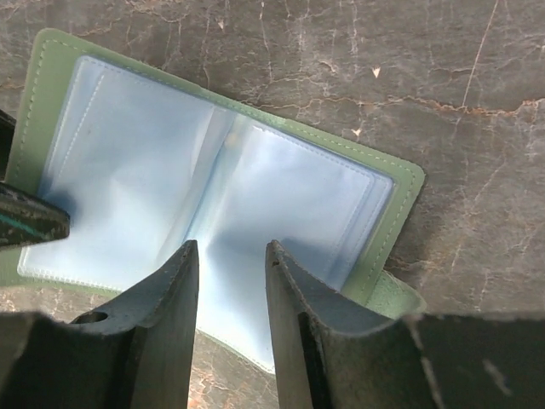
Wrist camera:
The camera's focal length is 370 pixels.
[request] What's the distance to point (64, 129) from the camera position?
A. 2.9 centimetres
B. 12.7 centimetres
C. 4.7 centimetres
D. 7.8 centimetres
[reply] B. 12.7 centimetres
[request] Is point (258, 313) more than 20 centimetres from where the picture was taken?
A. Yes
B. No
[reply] B. No
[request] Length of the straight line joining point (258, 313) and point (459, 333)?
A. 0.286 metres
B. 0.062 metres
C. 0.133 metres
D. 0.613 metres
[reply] C. 0.133 metres
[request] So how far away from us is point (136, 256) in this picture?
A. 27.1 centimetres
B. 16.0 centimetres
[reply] B. 16.0 centimetres
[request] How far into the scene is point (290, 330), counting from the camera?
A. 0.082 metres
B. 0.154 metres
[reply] A. 0.082 metres
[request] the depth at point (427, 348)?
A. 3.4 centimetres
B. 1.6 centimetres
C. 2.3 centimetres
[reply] A. 3.4 centimetres
